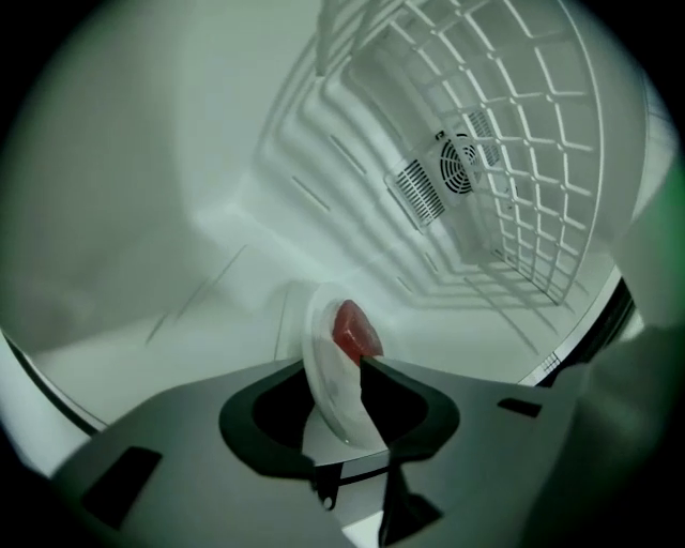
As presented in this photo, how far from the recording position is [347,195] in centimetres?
17.9

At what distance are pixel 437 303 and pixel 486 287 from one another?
0.092 m

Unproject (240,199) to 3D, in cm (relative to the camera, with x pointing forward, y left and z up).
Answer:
(15.3, 11.3, 8.2)

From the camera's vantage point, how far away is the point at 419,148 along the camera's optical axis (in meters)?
0.154

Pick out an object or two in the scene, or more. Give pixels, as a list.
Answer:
- plate (328, 402)
- white fridge (160, 213)
- wire shelf (515, 162)
- fridge floor (160, 267)

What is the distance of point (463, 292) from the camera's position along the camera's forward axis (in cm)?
24.7

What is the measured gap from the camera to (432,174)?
0.175 m

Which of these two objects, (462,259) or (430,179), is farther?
(462,259)

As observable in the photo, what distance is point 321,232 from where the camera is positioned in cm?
20.0

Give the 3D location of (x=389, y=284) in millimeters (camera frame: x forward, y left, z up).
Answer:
(272, -81, -19)

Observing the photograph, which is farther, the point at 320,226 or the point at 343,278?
the point at 343,278

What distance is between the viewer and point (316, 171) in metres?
0.157

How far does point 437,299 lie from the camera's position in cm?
28.1

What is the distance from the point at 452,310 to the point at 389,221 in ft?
0.635

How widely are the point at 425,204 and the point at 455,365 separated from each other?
0.245 m

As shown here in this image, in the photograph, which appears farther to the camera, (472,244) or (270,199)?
(472,244)

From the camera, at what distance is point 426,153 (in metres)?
0.158

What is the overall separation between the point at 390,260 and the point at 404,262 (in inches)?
1.05
